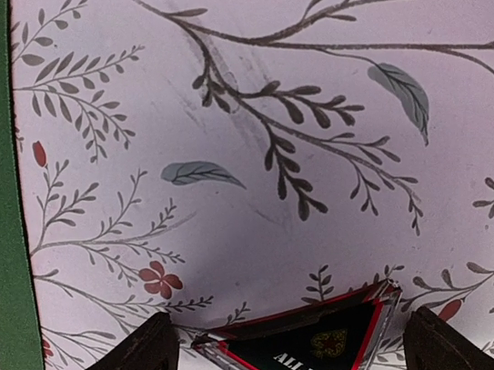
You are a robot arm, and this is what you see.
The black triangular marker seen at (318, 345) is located 1.1 cm from the end effector's fingertips.
